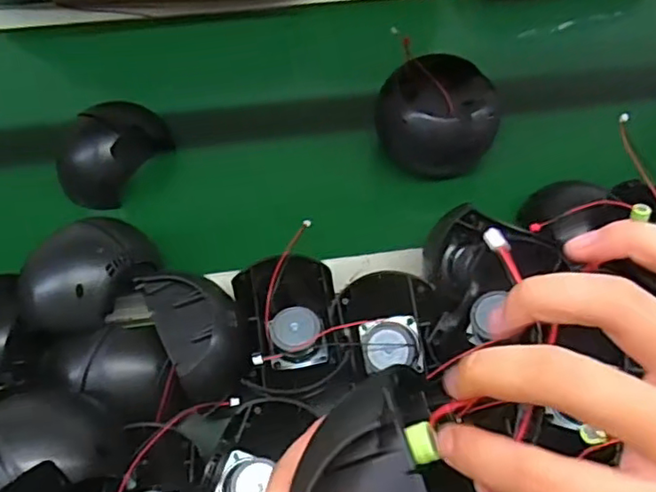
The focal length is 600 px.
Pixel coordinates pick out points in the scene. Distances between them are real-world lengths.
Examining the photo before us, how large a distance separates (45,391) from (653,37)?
103.2cm

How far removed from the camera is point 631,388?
0.16 m

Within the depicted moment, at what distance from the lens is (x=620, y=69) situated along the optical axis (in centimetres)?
103.2

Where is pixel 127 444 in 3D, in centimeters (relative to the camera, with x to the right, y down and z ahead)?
(-15.7, 15.5, 46.9)

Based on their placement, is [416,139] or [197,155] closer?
[416,139]

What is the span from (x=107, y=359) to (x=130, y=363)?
0.060ft

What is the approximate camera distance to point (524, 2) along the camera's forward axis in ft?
3.01

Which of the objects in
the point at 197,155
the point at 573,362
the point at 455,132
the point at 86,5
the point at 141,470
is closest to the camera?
the point at 573,362

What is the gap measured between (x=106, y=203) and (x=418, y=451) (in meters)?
0.51

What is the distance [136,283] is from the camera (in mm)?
515

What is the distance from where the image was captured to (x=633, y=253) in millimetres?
181

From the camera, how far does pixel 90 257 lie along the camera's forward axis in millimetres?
509

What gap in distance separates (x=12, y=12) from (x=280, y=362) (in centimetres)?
62.9

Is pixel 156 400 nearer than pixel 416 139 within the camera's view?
Yes

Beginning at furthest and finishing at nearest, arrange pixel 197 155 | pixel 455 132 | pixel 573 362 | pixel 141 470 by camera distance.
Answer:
1. pixel 197 155
2. pixel 455 132
3. pixel 141 470
4. pixel 573 362

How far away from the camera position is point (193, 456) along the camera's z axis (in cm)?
46.2

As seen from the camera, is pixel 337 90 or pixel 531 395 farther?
pixel 337 90

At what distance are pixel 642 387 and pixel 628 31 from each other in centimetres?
100.1

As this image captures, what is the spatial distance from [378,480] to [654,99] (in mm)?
1092

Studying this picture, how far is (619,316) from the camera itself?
0.548 feet

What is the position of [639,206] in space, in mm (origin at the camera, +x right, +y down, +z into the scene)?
(263, -33, 502)

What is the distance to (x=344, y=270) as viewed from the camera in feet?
2.00

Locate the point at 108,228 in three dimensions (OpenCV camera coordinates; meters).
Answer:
(-0.195, -0.015, 0.533)
